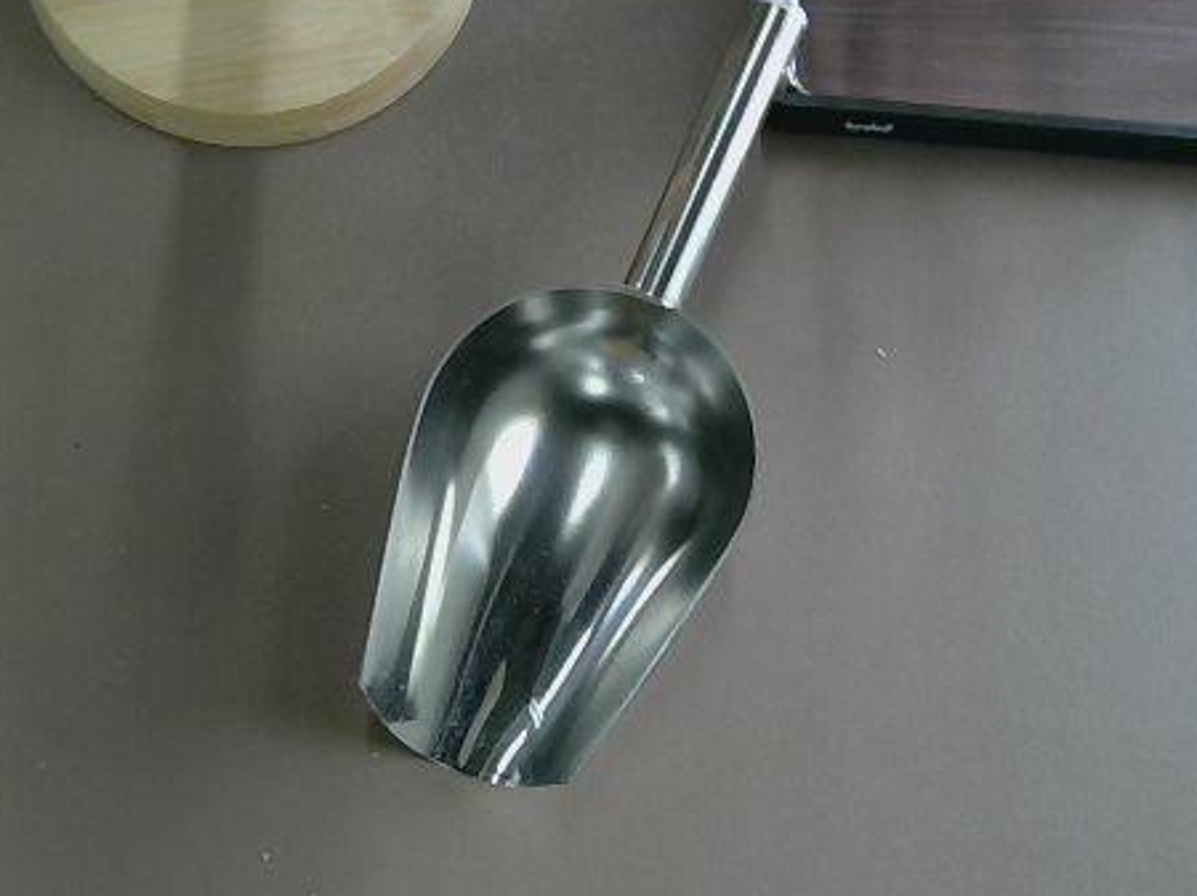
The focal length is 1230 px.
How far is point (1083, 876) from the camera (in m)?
0.375
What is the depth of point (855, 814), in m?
0.375
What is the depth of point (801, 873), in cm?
37.2
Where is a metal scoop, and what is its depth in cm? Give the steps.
Location: (578, 463)
Endpoints: (442, 760), (792, 2)
Apparent size = √((792 - 442)² + (760 - 2)²) = 835 px
Real size ≈ 23.9 cm
Depth = focal length × real size / apparent size = 1230 × 23.9 / 835 = 35.2 cm
